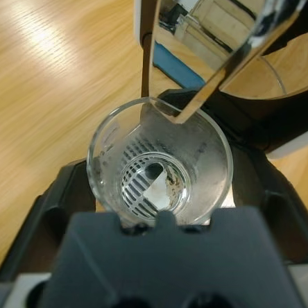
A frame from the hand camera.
Estimate how far from the lens the spot at pixel 61,129 is. Measure in mm. A rough figure will do. Answer: 216
From this vantage point, how far off is the spot at pixel 114,253, in mm? A rough figure will do. Answer: 47
Which has more distance from the camera: the spot at pixel 245,130 or the spot at pixel 80,39? Answer: spot at pixel 80,39
Give me the depth of the spot at pixel 270,141. Measure in mm. A rough figure will do. Answer: 98
